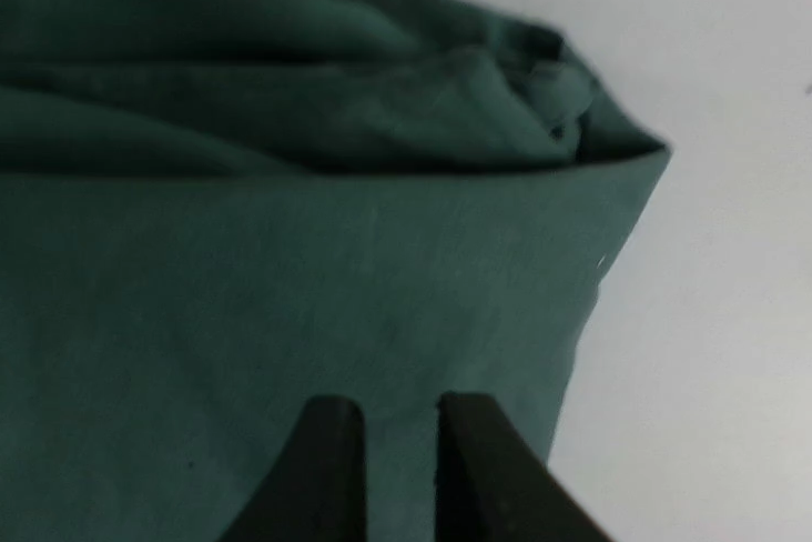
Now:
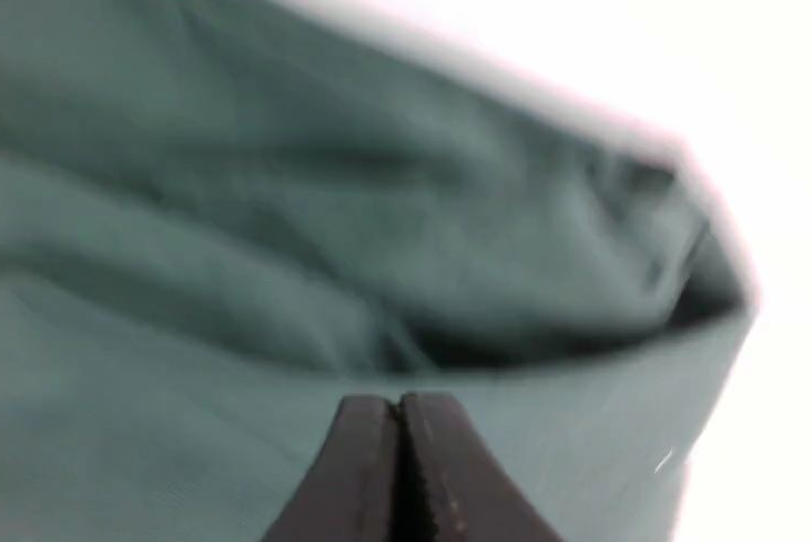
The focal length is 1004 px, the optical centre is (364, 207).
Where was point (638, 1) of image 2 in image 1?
out of view
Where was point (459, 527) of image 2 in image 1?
on the gripper
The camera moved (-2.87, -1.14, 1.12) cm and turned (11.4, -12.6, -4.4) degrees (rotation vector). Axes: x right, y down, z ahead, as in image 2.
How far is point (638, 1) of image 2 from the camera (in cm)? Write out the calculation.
Same point in image 1: out of view, so can't triangulate
Estimated depth ≈ 29.8 cm
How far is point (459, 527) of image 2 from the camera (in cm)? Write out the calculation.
Same point in image 1: it moves with the camera, so can't triangulate
Estimated depth ≈ 8.5 cm
